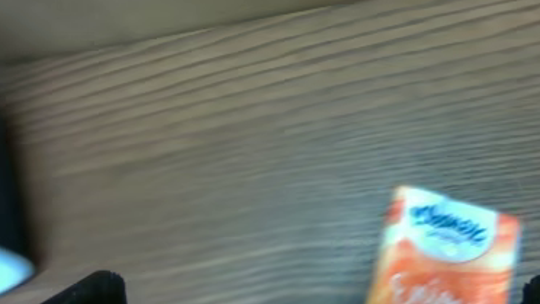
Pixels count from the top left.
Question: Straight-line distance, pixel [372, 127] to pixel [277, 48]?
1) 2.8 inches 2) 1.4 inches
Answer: 1) 2.8 inches

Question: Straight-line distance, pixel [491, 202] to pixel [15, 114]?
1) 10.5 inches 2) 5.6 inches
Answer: 1) 10.5 inches

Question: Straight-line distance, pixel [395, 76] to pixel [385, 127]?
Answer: 1.2 inches.

